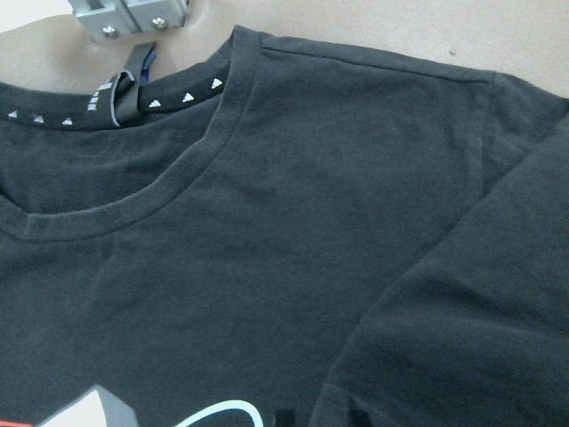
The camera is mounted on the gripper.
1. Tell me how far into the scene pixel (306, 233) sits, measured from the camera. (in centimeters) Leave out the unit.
20.4
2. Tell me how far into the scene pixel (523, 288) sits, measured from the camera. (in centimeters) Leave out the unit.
17.1
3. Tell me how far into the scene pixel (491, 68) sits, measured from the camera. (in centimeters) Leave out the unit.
22.6
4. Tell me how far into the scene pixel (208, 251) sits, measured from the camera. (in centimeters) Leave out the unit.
20.8
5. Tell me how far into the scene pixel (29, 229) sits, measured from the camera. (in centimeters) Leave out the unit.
22.5
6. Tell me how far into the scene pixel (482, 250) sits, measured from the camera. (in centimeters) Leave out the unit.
17.9
